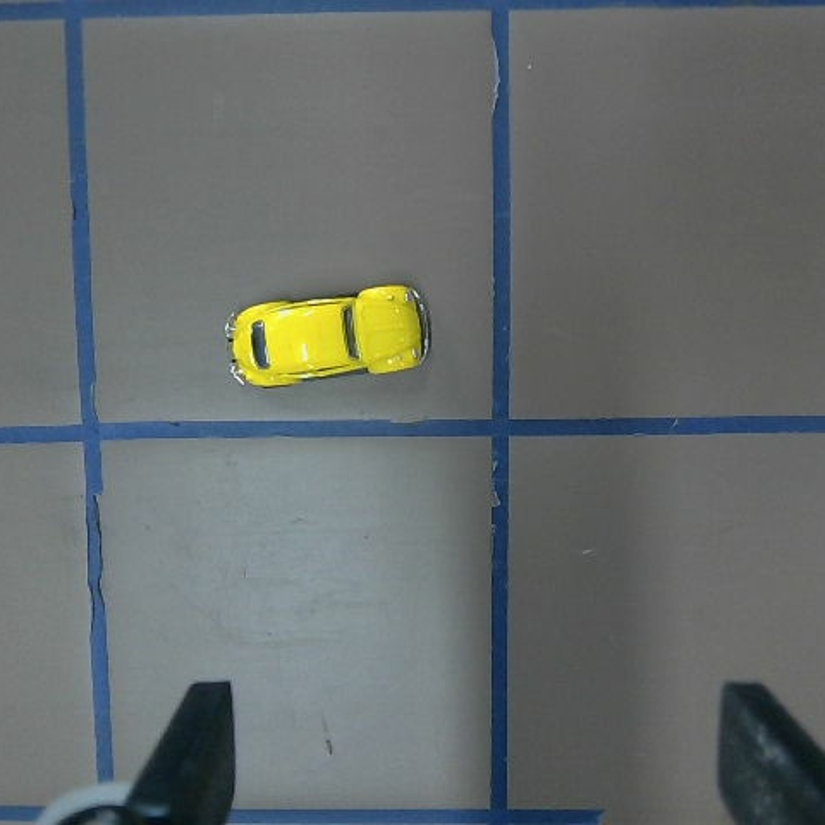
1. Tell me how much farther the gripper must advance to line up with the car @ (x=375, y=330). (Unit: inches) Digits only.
11.0
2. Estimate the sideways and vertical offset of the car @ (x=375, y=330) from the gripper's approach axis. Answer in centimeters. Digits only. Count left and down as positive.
3.1, -7.4
